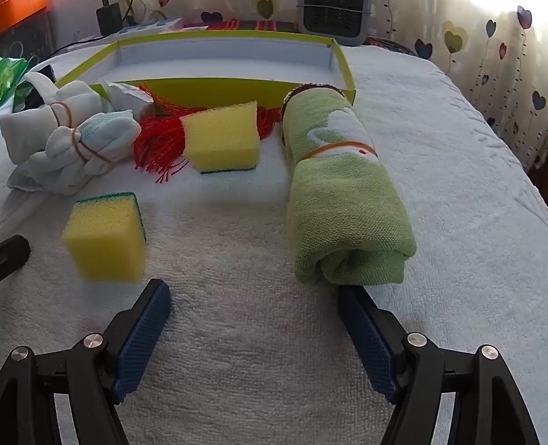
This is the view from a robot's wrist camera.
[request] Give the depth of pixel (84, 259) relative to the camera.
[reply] 0.103 meters.
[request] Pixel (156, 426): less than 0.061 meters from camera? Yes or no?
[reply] No.
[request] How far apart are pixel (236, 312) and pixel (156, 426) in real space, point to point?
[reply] 0.060 meters.
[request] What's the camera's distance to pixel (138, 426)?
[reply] 0.078 meters.
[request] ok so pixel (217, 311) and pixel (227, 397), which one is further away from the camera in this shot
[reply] Pixel (217, 311).
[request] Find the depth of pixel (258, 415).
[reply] 0.087 meters.
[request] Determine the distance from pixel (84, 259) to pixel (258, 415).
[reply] 0.099 meters.
